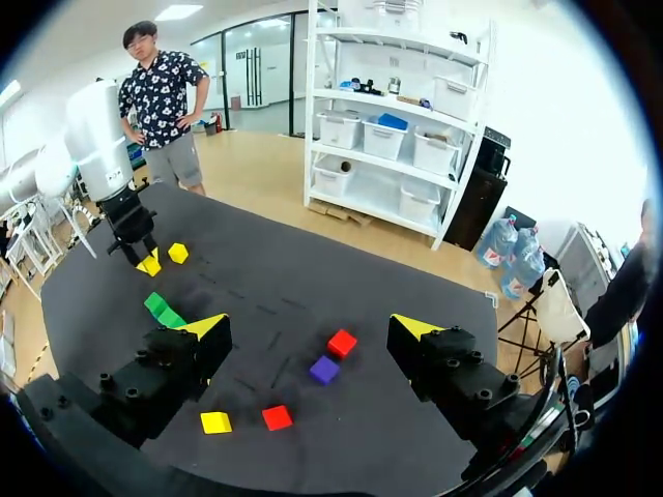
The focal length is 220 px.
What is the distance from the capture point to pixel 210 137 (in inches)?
126.31

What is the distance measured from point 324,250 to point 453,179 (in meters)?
1.190

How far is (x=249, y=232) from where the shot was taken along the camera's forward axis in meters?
0.497

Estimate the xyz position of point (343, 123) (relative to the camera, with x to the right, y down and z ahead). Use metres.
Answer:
(0.166, -0.762, 1.267)

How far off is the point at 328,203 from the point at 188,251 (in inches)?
56.14

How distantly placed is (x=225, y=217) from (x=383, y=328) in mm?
454

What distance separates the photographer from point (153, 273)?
0.380 m

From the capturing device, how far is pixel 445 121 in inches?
37.41

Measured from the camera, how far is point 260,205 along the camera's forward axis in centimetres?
179.4

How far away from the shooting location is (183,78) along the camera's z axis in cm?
75.0

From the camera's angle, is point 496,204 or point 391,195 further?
point 391,195

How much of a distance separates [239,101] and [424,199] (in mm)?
3401

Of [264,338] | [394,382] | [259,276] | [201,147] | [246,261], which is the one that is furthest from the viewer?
[201,147]

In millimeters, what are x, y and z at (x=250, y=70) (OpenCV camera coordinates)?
(-1080, -2735, 2596)

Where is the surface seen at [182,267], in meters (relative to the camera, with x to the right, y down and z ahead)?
(-0.291, 0.057, 0.408)

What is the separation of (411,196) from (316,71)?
4.282 ft

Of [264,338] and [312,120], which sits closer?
[264,338]

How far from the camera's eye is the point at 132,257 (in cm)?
33.0

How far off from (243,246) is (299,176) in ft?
6.072

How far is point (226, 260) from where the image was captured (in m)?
0.432

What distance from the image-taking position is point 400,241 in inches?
61.10

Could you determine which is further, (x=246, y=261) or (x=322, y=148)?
(x=322, y=148)

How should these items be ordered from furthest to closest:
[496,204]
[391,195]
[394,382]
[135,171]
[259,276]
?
[135,171] > [391,195] > [496,204] > [259,276] > [394,382]
